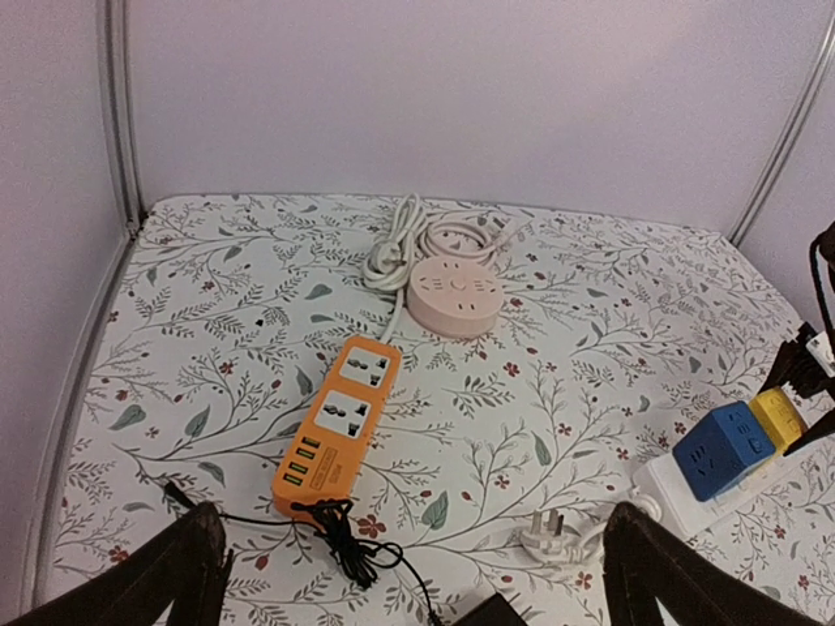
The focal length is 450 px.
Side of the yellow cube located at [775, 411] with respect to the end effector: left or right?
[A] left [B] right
[B] right
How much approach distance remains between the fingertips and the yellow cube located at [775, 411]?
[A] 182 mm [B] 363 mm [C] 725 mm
[A] 182 mm
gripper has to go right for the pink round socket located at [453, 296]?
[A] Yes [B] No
[A] Yes
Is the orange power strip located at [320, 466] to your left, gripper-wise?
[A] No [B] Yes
[B] Yes
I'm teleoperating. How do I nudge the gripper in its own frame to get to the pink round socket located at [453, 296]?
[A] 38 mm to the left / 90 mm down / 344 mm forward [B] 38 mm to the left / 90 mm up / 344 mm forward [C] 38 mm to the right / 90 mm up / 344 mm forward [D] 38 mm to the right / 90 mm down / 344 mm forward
[D] 38 mm to the right / 90 mm down / 344 mm forward
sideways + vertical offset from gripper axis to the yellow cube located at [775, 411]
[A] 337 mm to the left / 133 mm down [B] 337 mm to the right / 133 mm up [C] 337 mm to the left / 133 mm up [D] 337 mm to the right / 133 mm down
[D] 337 mm to the right / 133 mm down
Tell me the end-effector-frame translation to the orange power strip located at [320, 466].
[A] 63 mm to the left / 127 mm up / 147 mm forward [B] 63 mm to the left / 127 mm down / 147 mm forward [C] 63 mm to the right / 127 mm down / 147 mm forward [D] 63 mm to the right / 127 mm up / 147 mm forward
[B] 63 mm to the left / 127 mm down / 147 mm forward
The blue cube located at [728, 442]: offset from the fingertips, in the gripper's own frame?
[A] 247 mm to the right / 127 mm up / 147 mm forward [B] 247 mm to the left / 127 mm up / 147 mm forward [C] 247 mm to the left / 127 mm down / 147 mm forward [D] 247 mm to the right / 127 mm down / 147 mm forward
[D] 247 mm to the right / 127 mm down / 147 mm forward
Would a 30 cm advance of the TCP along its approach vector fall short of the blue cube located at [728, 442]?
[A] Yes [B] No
[B] No
